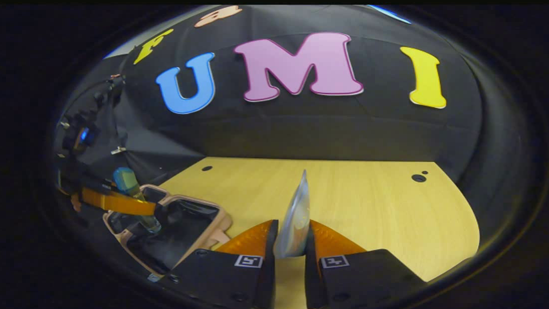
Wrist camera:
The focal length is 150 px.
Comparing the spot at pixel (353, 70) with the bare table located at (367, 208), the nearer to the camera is the bare table located at (367, 208).
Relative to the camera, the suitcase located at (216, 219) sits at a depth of 275 millimeters.
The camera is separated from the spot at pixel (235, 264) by 57 millimeters.
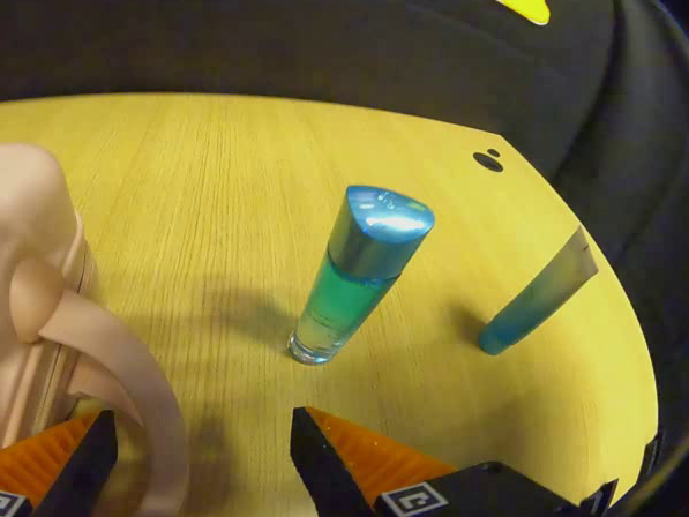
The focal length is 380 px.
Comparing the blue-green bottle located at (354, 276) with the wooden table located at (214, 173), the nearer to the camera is the blue-green bottle.
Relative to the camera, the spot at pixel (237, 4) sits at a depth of 364 millimeters.
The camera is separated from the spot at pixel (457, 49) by 495 millimeters.
